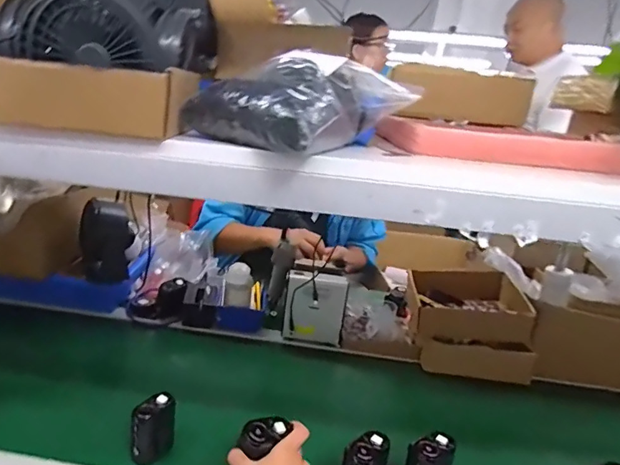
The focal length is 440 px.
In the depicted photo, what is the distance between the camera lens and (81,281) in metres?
0.892

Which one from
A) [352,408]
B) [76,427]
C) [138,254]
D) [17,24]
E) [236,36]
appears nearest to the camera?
[17,24]

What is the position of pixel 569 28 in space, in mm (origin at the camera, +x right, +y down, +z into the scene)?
(958, -768, 1864)

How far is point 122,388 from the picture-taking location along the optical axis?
796 millimetres

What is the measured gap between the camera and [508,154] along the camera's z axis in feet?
1.896

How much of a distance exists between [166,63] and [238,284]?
573 mm

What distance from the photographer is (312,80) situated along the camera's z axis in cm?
46.1

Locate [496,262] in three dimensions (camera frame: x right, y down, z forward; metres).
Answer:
(0.415, 0.068, 1.095)

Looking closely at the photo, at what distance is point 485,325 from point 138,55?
81.0cm

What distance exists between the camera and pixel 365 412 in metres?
0.896

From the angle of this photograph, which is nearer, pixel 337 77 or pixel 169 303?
pixel 337 77

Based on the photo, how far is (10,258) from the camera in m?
0.832

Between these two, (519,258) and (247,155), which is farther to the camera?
(519,258)

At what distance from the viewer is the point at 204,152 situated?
45.2cm

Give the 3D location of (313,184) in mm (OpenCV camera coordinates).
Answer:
(1, -50, 470)

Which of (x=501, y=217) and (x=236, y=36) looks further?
(x=236, y=36)

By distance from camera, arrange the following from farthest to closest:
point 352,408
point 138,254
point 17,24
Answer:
point 138,254
point 352,408
point 17,24

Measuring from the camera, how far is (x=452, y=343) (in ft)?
3.107

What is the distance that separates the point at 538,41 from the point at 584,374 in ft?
4.567

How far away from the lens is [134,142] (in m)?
0.436

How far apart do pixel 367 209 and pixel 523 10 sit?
5.869ft

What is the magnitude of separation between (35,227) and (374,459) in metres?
0.744
